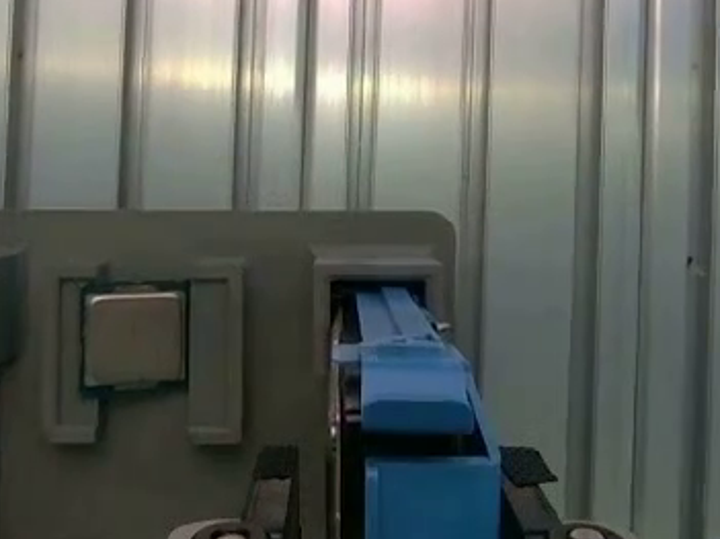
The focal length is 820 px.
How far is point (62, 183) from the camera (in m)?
0.28
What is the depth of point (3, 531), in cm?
27.0
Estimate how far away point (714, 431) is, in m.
0.28
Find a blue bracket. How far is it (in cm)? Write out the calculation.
Pixel: (429, 505)
Opposite edges: (364, 468), (497, 454)
Size in the image = √((497 − 364)² + (468 − 454)²) = 134 px
Real size ≈ 2.0 cm
Depth = focal length × real size ÷ size in the image = 820 × 2.0 ÷ 134 = 12.2 cm
